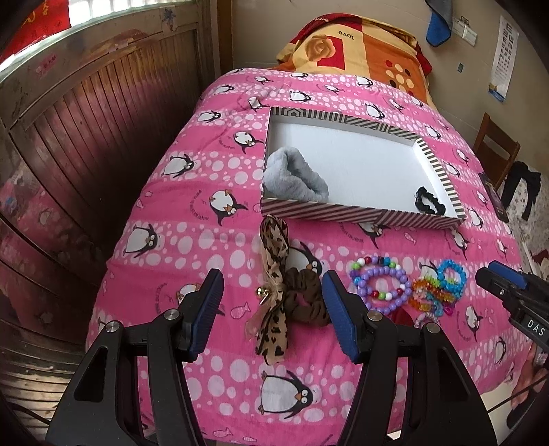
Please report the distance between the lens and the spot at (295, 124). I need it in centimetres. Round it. 37 cm.
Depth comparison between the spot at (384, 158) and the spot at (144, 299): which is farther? The spot at (384, 158).
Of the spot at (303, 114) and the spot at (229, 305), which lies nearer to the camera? The spot at (229, 305).
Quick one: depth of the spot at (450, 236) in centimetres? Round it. 26 cm.
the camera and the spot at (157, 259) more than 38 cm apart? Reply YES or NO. NO.
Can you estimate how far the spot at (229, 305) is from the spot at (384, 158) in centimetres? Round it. 35 cm.
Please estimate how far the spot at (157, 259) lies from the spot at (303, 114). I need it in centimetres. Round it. 34 cm.
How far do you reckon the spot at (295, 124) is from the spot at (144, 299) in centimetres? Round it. 38 cm.
